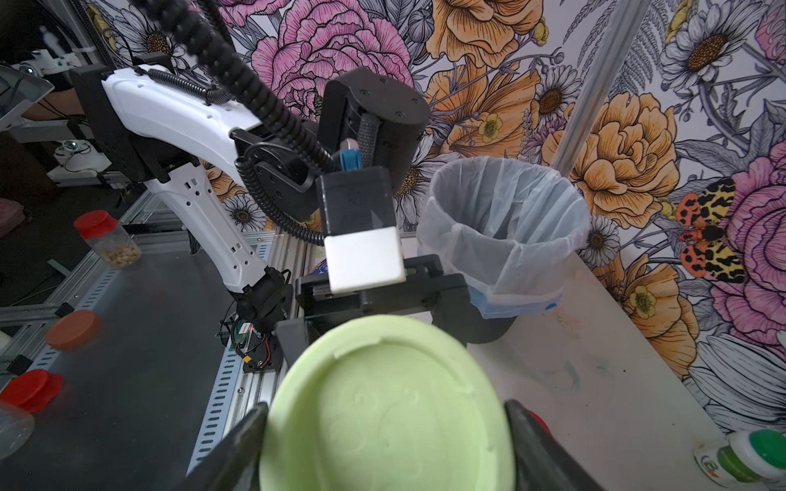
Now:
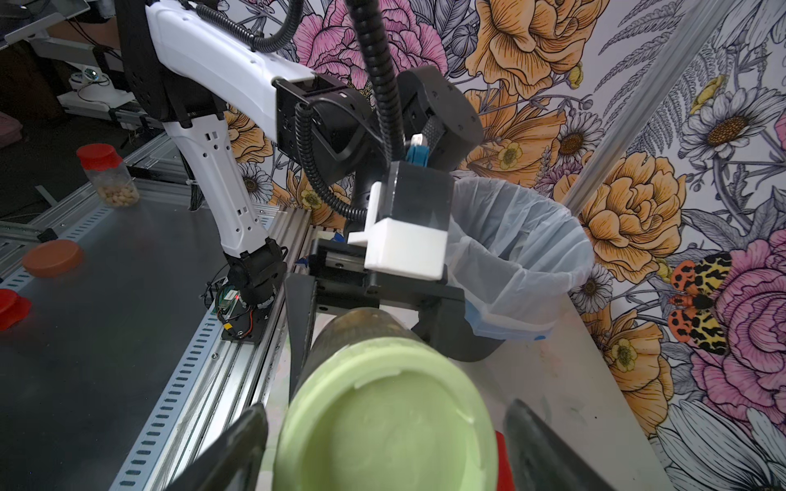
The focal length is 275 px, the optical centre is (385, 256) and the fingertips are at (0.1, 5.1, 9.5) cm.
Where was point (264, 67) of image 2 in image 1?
[220, 120]
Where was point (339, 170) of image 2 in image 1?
[309, 200]
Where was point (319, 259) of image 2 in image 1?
[307, 297]
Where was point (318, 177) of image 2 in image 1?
[279, 213]
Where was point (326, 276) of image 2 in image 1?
[323, 310]
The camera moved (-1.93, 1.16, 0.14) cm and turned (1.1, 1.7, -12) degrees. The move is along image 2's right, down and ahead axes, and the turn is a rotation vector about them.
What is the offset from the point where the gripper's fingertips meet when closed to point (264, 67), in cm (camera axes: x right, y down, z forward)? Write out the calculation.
Match in image 1: (220, 120)
Lens distortion: small, but non-square pixels can throw off triangulation
Depth by eye ≈ 23.5 cm
Right of the camera ≈ -10.4 cm
Down from the camera ≈ -15.1 cm
Offset = (right, down, depth) − fingertips = (-10.4, -15.1, 23.5) − (0.1, 5.1, 9.5) = (-10.5, -20.2, 14.0) cm
Would closing now pinch that exact spot? no
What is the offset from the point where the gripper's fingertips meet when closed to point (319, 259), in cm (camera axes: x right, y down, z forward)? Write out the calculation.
Match in image 1: (307, 297)
Lens distortion: small
Corrected for the turn = (307, 297) rotated by (-1.1, -1.7, 12) degrees = (290, 285)
Parallax in x = 290 − 319 = -29 px
Pixels from centre = 290 − 385 = -95 px
Depth = (focal length × move right − pixels from centre × move ahead) / parallax = (275 × (-1.93) − (-95) × 0.14) / (-29) = (-530.75 − (-13.3)) / (-29) = -517.45 / (-29) = 17.8 cm
Right of the camera = (x − centre x) × depth / focal length = (319 − 385) × 17.8 / 275 = -4.3 cm
Down from the camera = (y − centre y) × depth / focal length = (259 − 256) × 17.8 / 275 = 0.2 cm
Offset = (right, down, depth) − fingertips = (-4.3, 0.2, 17.8) − (0.1, 5.1, 9.5) = (-4.4, -4.9, 8.3) cm
Would closing now pinch that exact spot? no
